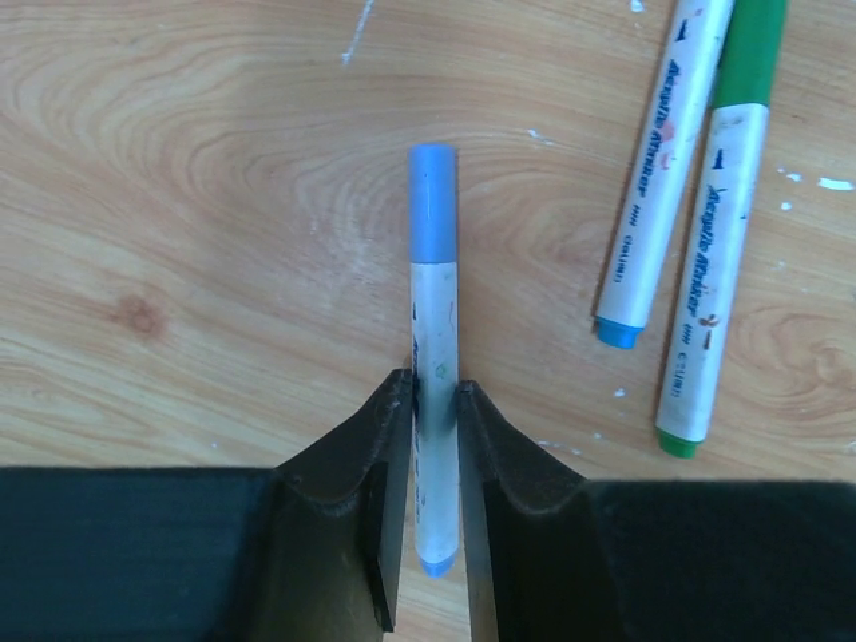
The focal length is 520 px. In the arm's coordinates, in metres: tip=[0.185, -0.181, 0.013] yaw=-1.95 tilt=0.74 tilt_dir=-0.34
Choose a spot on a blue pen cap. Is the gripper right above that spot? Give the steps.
Blue pen cap: at (432, 161)
Going straight down, the gripper lands at: (433, 390)
Error right in the picture ≈ -0.001 m
Error up in the picture ≈ 0.062 m
Picture right, in the arm's axes = (cos(yaw), sin(yaw)) = (cos(-1.95), sin(-1.95)) = (-0.370, -0.929)
Picture up, in the arm's axes = (-sin(yaw), cos(yaw)) = (0.929, -0.370)
Move = error right × picture right + error up × picture up = -0.001 × (-0.370, -0.929) + 0.062 × (0.929, -0.370) = (0.058, -0.022) m
Target = tip + move = (0.185, -0.181) + (0.058, -0.022) = (0.243, -0.203) m
Length of the move = √(0.058² + (-0.022)²) = 0.062 m
Lined up (within 0.02 m)? 0.062 ≥ 0.02, so no
